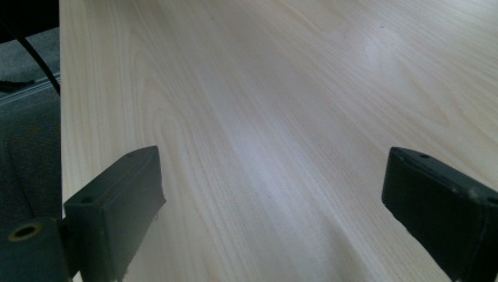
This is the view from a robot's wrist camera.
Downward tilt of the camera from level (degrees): 55
